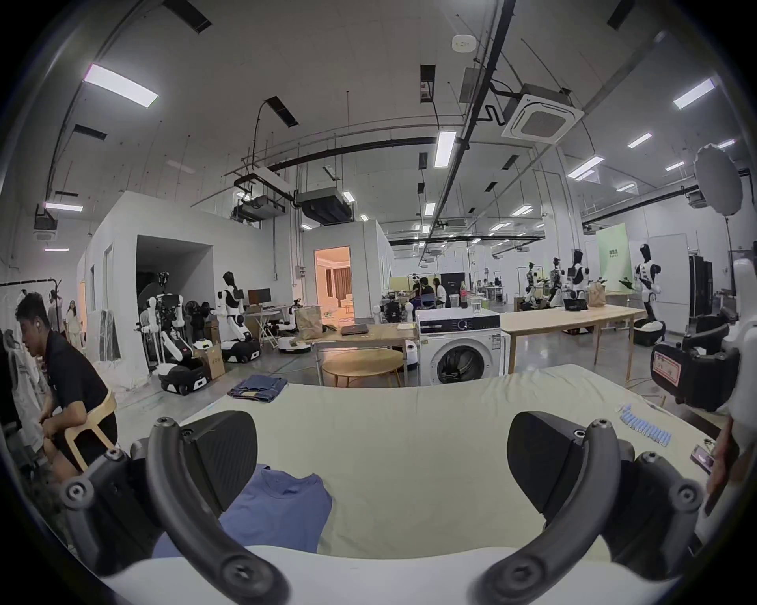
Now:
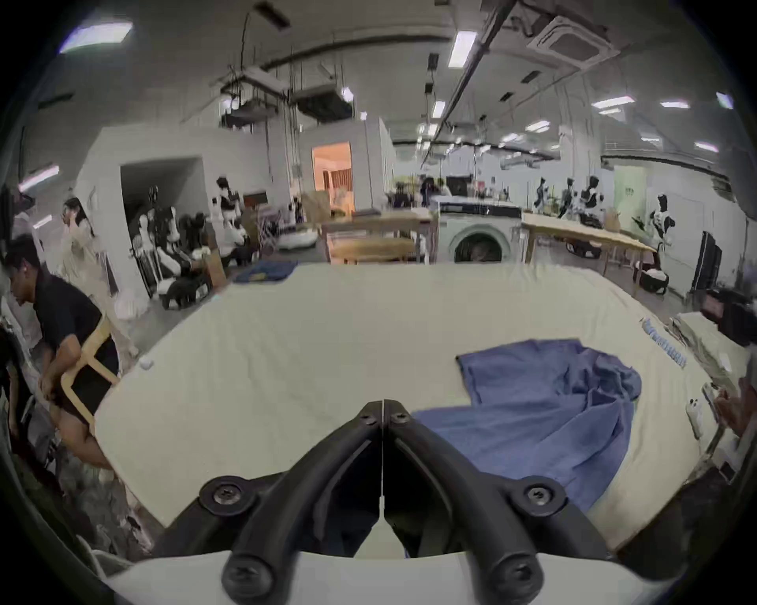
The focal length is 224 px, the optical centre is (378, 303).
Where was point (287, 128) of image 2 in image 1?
[292, 228]
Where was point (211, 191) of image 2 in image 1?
[218, 284]
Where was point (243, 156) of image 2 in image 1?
[251, 252]
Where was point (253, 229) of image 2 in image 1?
[255, 327]
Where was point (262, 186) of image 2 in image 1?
[267, 283]
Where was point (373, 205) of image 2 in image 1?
[370, 310]
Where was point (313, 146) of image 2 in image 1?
[316, 248]
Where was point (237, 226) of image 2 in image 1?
[239, 323]
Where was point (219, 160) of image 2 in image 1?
[228, 252]
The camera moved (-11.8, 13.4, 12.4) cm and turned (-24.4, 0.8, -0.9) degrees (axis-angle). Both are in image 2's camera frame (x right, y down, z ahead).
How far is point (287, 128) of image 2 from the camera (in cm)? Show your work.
In image 1: (292, 228)
Lens distortion: too large to triangulate
Estimated depth ~ 438.8 cm
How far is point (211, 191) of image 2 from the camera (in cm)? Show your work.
In image 1: (218, 284)
Lens distortion: too large to triangulate
Estimated depth ~ 339.3 cm
